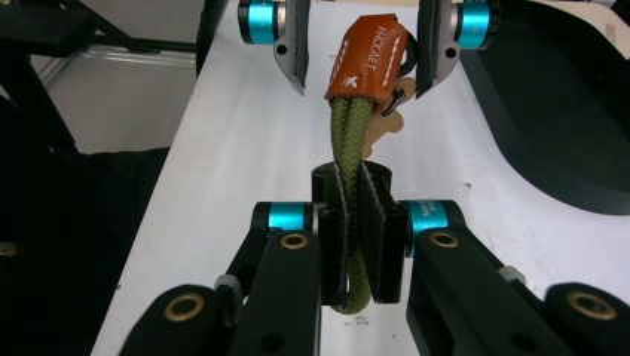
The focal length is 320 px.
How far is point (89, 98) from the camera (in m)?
1.145
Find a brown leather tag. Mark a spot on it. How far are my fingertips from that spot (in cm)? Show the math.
Where the fingertips would meet: pixel (340, 196), depth ≈ 11.2 cm
Brown leather tag: pixel (366, 68), depth ≈ 8.4 cm
Ahead = object depth − fingertip depth = 8.4 − 11.2 = -2.8 cm
Right of the fingertips ≈ 0.5 cm
Down from the fingertips ≈ -3.5 cm
Distance = √(ahead² + right² + down²) = √((-2.8)² + 0.5² + (-3.5)²) = 4.5 cm
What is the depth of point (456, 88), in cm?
34.8
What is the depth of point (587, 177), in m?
0.281
